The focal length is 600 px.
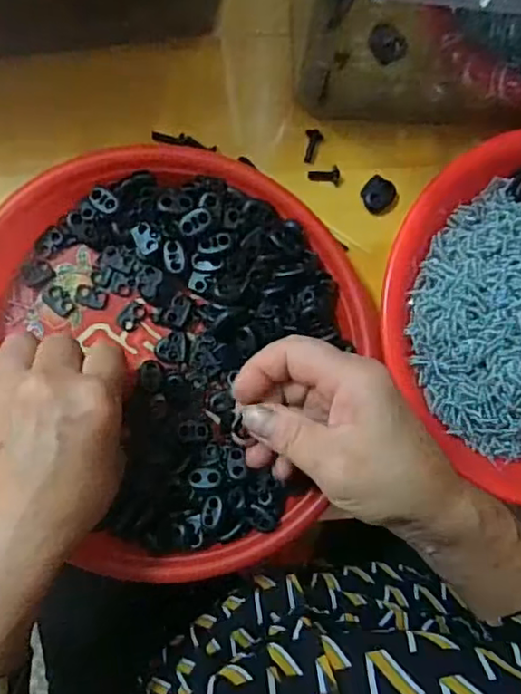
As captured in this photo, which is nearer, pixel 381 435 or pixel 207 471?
pixel 381 435

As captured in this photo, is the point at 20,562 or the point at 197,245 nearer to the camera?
the point at 20,562

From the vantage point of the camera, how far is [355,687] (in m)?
0.253

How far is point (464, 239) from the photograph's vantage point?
377mm

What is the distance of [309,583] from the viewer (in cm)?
39.4

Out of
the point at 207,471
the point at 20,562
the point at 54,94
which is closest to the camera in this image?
the point at 20,562

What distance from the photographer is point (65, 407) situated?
27.9 cm

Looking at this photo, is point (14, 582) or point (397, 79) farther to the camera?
point (397, 79)

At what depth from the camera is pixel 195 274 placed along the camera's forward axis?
1.187 ft

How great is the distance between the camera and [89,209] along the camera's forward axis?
1.173ft

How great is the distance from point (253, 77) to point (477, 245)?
268mm

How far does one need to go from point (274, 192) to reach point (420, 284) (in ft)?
0.339

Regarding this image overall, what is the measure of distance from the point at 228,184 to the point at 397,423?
6.87 inches

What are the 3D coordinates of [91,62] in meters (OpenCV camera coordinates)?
(-0.099, -0.163, 0.391)

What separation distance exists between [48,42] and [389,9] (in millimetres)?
198

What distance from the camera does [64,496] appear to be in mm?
273

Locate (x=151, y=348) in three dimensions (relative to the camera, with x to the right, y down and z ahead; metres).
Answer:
(-0.065, 0.003, 0.368)

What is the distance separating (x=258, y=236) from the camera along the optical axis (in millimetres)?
360

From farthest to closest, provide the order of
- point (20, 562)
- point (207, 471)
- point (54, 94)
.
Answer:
point (54, 94) > point (207, 471) > point (20, 562)

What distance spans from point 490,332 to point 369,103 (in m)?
0.155

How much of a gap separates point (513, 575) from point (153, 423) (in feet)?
0.716

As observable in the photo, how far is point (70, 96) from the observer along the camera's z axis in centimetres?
39.3

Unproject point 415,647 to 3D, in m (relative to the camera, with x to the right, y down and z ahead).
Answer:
(0.071, 0.138, 0.258)
